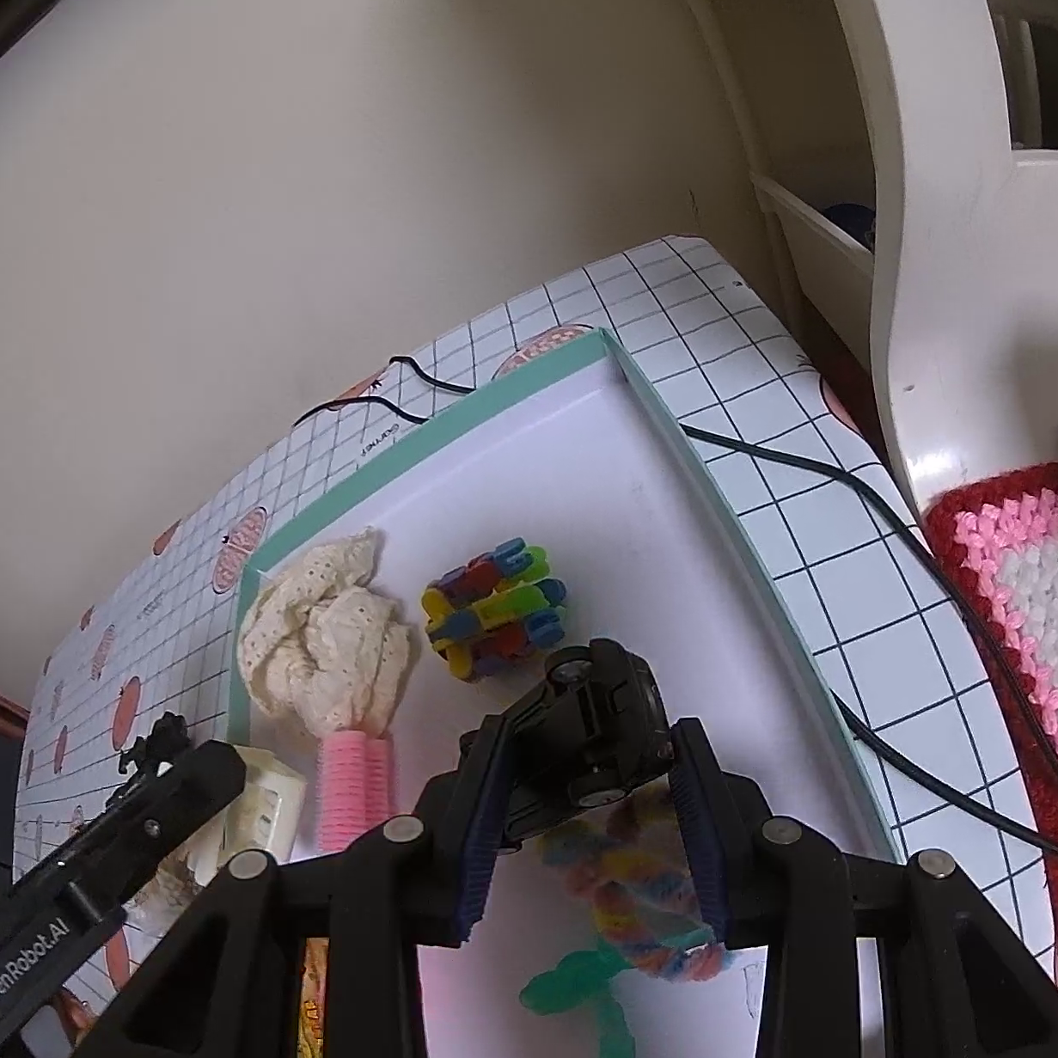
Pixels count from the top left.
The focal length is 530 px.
Measured across, the multicoloured block toy comes to 4.8 centimetres.
Relative to the camera, the multicoloured block toy sits at a depth of 16.0 centimetres.
